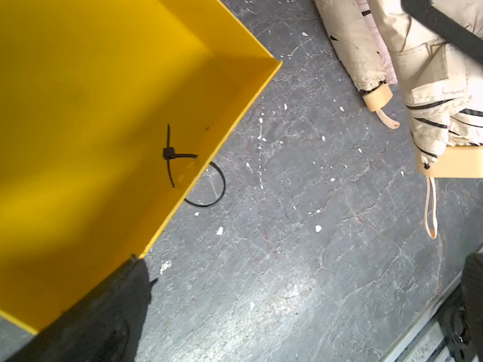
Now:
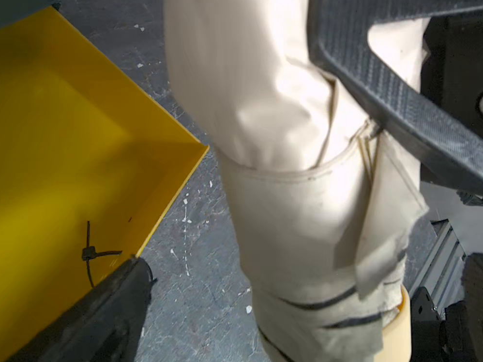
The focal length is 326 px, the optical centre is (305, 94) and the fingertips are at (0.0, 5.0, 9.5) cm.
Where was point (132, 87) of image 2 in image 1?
[211, 0]
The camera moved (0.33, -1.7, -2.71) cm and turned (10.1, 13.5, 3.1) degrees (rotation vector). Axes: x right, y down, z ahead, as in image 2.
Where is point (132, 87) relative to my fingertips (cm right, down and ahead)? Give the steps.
Match in image 1: (211, 0)
Lens distortion: small, but non-square pixels can throw off triangulation
Depth by eye ≈ 24.2 cm
Right of the camera = (x - centre x) · depth / focal length = (132 - 305) · 24.2 / 326 = -12.8 cm
Down from the camera = (y - centre y) · depth / focal length = (87 - 94) · 24.2 / 326 = -0.5 cm
From the fingertips = (right, down, depth) - fingertips = (-12.8, -0.5, 24.2) - (0.0, 5.0, 9.5) = (-12.8, -5.5, 14.7) cm
Between the fingers? no
